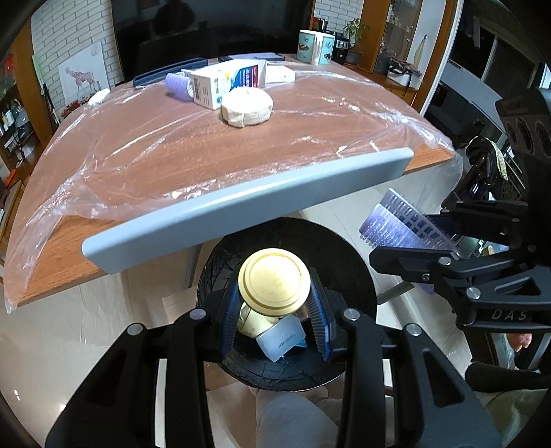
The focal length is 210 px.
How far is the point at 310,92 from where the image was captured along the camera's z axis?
0.265 m

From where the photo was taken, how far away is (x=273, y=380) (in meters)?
0.211

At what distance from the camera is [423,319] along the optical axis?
0.818 metres

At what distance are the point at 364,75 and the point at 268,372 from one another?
212.9cm

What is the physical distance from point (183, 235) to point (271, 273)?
65 millimetres

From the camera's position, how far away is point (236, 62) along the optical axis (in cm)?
21.4

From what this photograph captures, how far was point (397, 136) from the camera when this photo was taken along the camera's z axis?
22.2 centimetres

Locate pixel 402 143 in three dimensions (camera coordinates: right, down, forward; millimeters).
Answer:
(162, -102, 215)

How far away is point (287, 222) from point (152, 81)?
367 mm

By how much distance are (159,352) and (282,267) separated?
0.070 meters

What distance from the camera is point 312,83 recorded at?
0.289m

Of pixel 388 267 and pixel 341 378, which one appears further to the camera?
pixel 341 378

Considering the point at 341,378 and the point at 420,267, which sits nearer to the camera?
the point at 420,267

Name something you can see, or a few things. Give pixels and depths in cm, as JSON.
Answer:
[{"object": "roller", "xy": [399, 224], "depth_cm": 11.0}, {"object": "round wrapped cake", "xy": [246, 108], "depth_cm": 18.5}, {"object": "mug", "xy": [315, 47], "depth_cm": 33.3}, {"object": "pale yellow lid", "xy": [274, 282], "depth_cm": 9.9}, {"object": "translucent plastic box", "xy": [281, 339], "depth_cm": 32.8}, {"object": "black-lined trash bin", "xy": [358, 276], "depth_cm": 28.0}]

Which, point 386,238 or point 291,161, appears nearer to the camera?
point 386,238

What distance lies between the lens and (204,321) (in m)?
0.072

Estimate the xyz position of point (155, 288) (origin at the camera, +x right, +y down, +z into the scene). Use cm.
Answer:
(-47.6, 25.4, 73.3)

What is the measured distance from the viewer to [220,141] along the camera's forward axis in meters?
0.184
